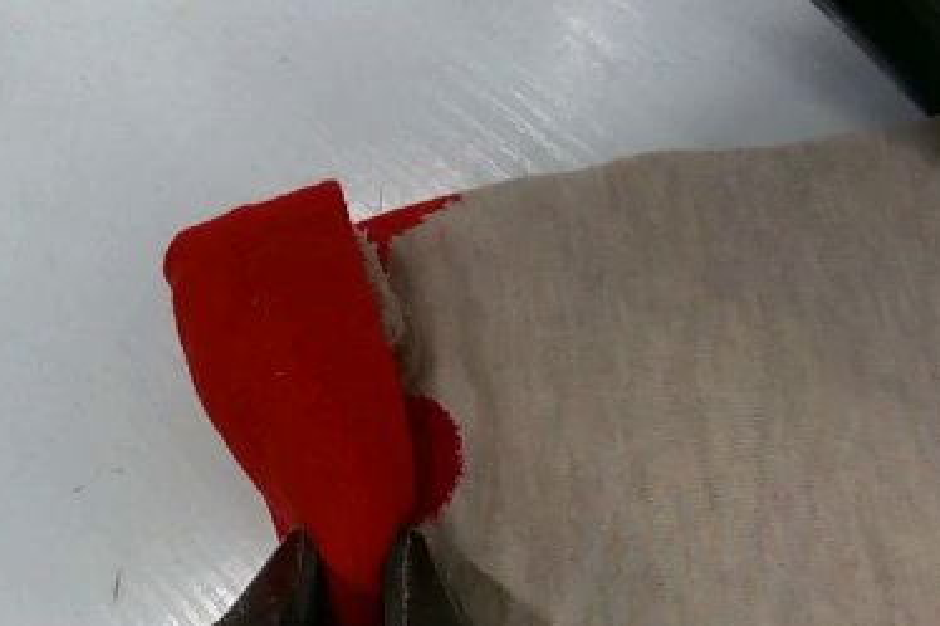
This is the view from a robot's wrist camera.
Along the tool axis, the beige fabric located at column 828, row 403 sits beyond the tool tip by 1.4 cm.
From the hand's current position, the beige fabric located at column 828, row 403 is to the right.
